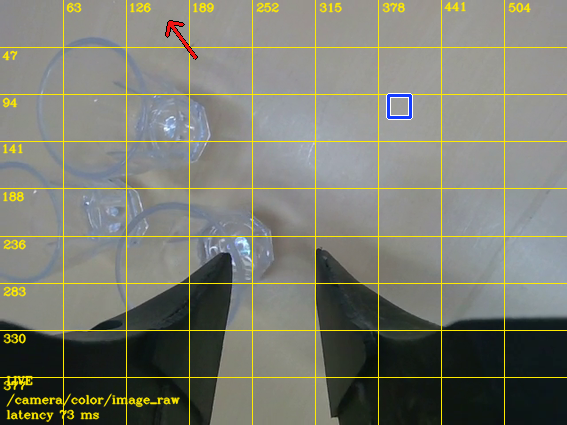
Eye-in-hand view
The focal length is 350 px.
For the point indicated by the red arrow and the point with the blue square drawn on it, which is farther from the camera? The point indicated by the red arrow lies farther out.
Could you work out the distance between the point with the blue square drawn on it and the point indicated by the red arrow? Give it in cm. Around 15 cm, point to point.
